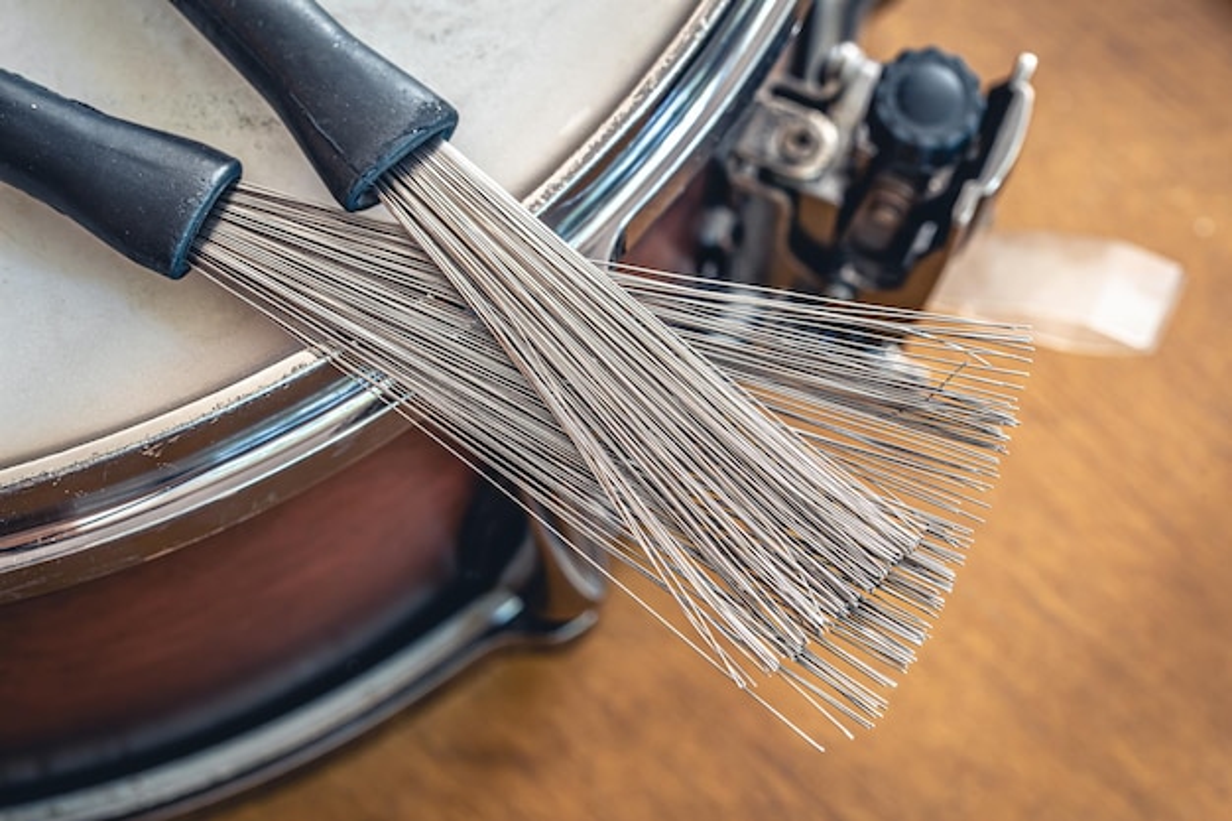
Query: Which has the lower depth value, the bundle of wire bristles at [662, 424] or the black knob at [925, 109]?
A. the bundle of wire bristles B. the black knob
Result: A
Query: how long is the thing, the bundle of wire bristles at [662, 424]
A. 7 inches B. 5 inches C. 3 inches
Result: B
